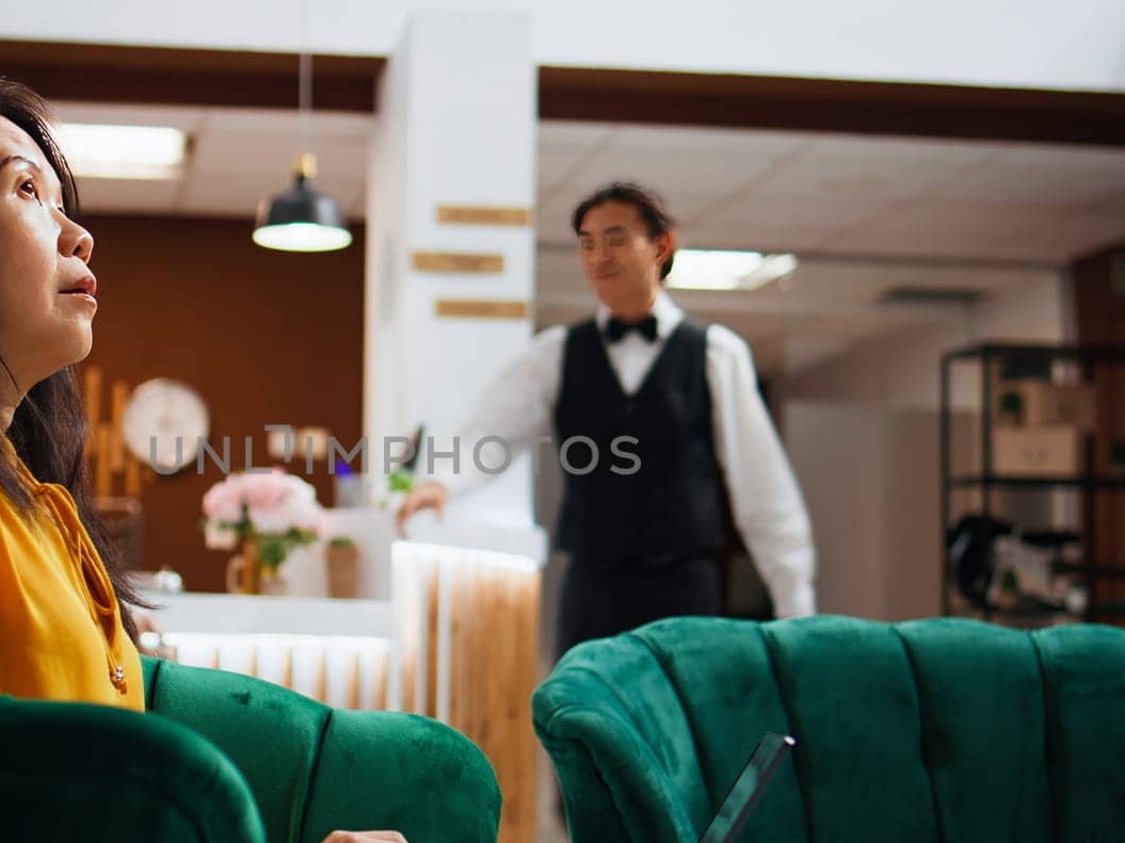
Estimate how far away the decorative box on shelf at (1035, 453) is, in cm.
598.8
